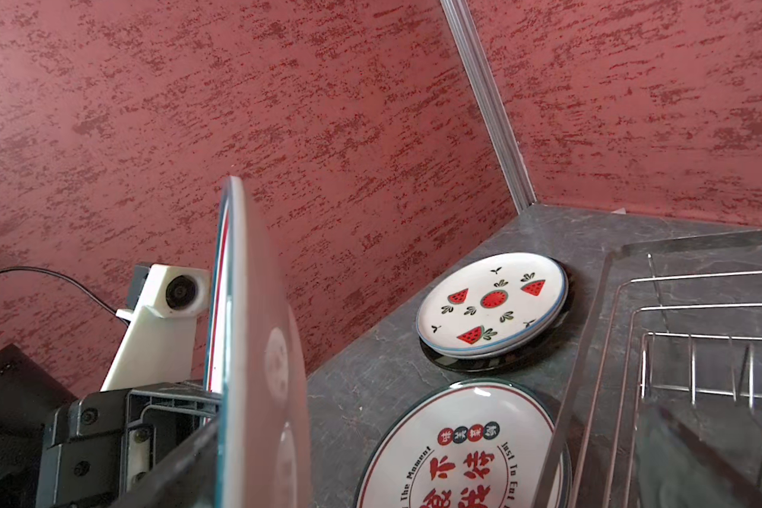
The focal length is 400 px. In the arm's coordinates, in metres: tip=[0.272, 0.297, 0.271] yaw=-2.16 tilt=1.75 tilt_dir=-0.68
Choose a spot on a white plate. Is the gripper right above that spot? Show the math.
White plate: pixel (446, 489)
Where the gripper would land: below the picture
Error right in the picture ≈ -0.086 m
Error up in the picture ≈ 0.203 m
Picture right, in the arm's axes = (cos(yaw), sin(yaw)) = (cos(-2.16), sin(-2.16)) = (-0.556, -0.831)
Picture up, in the arm's axes = (-sin(yaw), cos(yaw)) = (0.831, -0.556)
Move = error right × picture right + error up × picture up = -0.086 × (-0.556, -0.831) + 0.203 × (0.831, -0.556) = (0.217, -0.041) m
Target = tip + move = (0.272, 0.297) + (0.217, -0.041) = (0.489, 0.256) m
Distance to move = √(0.217² + (-0.041)²) = 0.221 m
Lined up (within 0.02 m)? 0.221 ≥ 0.02, so no
